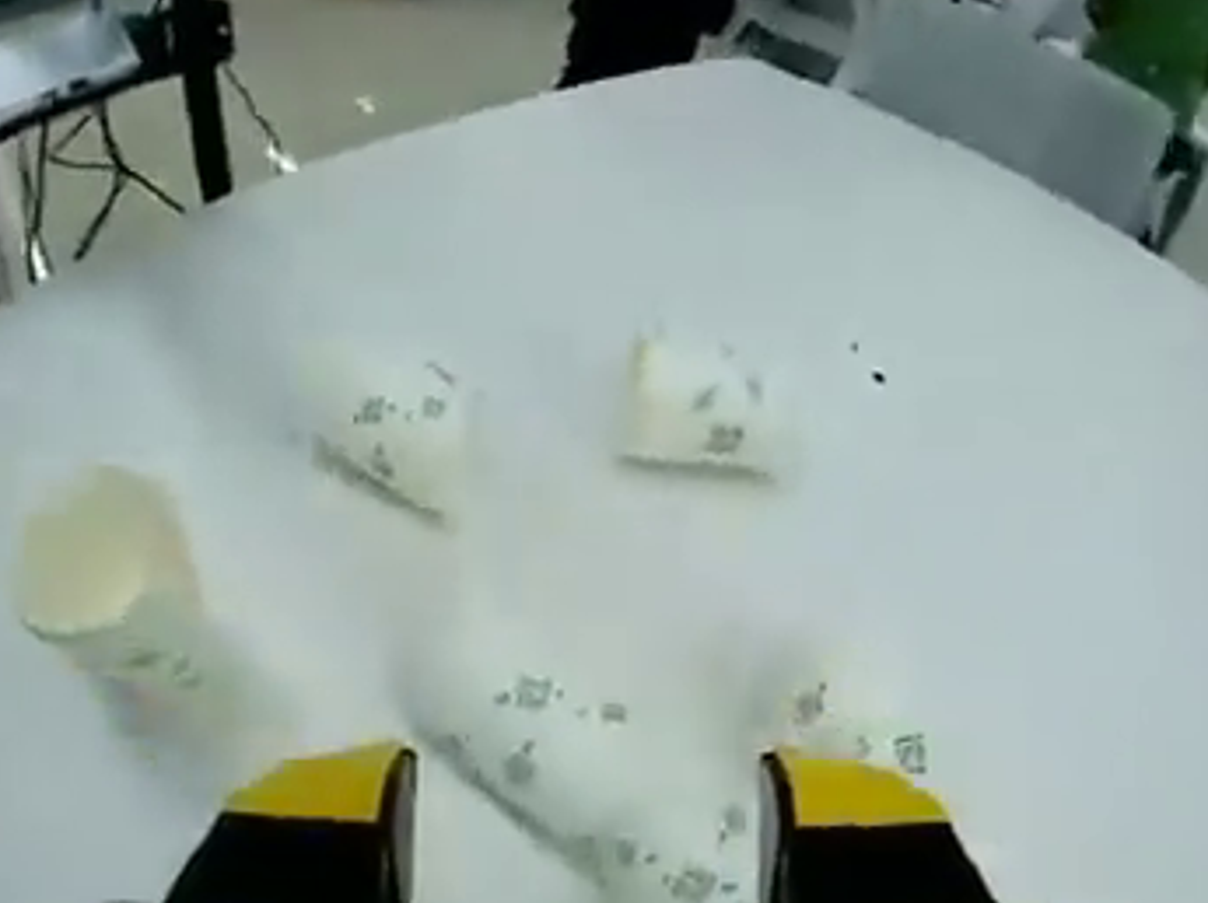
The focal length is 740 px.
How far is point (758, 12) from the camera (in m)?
1.747
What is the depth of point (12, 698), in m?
0.238
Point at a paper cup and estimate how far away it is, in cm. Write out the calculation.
Pixel: (698, 400)
Endpoints: (702, 468), (714, 343)
Span in pixels = √((714 - 702)² + (468 - 343)²) = 126 px
True span ≈ 6.3 cm
Distance = focal length × true span / span in pixels = 740 × 6.3 / 126 = 37.0 cm
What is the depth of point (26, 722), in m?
0.232
